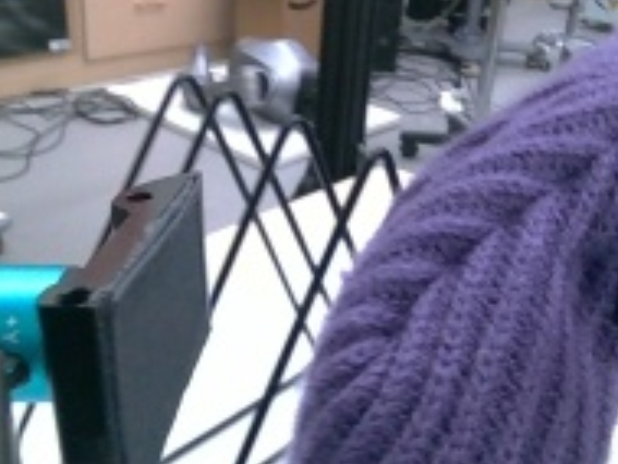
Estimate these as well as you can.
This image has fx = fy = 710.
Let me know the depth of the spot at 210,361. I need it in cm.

The spot at 210,361 sits about 38.9 cm away.

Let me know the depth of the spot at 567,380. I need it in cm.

The spot at 567,380 sits about 11.6 cm away.

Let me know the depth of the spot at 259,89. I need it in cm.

The spot at 259,89 sits about 233.0 cm away.

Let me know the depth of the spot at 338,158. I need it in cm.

The spot at 338,158 sits about 146.3 cm away.

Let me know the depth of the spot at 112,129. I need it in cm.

The spot at 112,129 sits about 247.4 cm away.

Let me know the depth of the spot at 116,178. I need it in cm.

The spot at 116,178 sits about 213.2 cm away.

